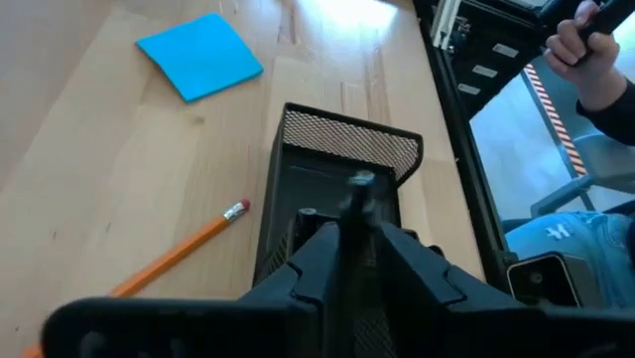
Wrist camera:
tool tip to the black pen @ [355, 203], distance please 0.6 in
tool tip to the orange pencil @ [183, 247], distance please 4.9 in
